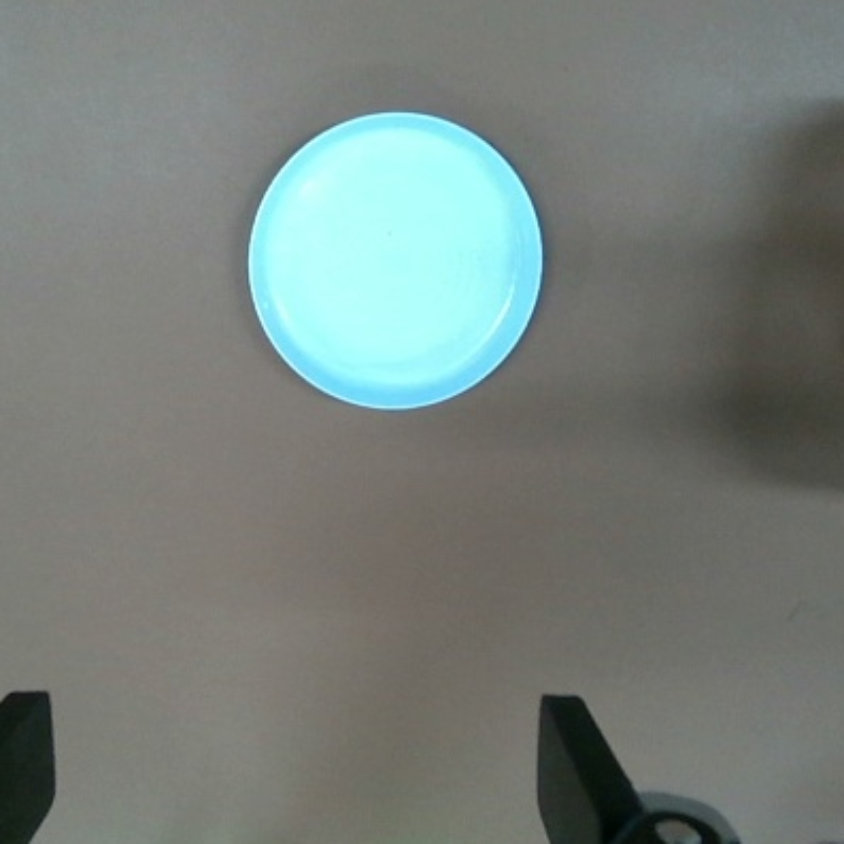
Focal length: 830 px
breadth of the light blue plate (meters):
0.186
